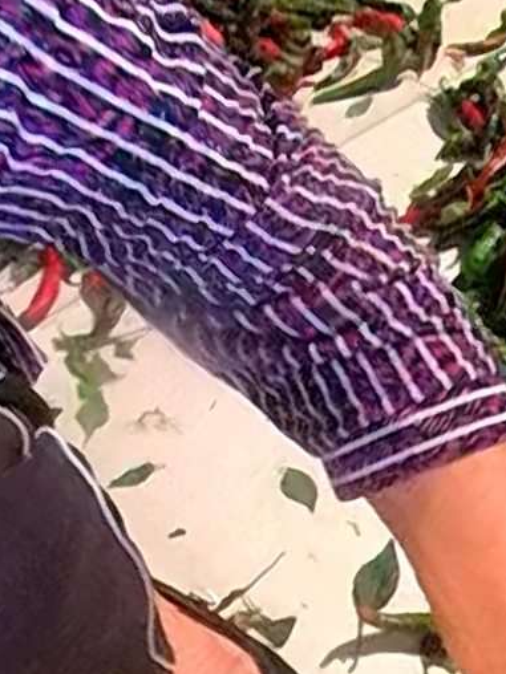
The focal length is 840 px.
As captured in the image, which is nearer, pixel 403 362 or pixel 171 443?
pixel 403 362

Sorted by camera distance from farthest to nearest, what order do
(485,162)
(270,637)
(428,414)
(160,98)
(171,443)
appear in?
(485,162), (171,443), (270,637), (428,414), (160,98)

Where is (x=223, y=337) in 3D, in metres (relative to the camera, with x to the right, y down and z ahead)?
(-0.011, 0.000, 0.328)

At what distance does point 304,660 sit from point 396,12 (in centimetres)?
91.3

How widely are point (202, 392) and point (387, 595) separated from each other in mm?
277

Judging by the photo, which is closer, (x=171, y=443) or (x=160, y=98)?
(x=160, y=98)

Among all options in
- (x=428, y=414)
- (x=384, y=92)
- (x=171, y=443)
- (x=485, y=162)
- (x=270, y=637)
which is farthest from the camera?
(x=384, y=92)

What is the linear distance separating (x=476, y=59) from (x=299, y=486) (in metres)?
0.73

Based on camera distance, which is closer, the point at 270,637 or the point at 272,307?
the point at 272,307

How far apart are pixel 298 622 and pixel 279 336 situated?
39.0 centimetres

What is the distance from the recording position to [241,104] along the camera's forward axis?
289 millimetres

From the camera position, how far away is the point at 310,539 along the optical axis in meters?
0.68

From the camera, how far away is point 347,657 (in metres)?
0.61

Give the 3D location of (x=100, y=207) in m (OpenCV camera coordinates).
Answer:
(-0.048, -0.041, 0.276)

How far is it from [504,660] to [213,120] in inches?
7.64

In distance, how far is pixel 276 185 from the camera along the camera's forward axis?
0.967 feet

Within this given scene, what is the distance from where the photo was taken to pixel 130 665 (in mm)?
505

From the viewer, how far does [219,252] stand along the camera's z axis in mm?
300

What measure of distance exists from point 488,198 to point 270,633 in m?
0.51

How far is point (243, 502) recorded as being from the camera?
0.71 metres

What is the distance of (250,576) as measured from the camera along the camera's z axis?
0.67 meters

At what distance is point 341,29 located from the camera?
1212 mm

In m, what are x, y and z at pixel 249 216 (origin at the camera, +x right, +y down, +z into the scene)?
(-0.001, -0.041, 0.292)
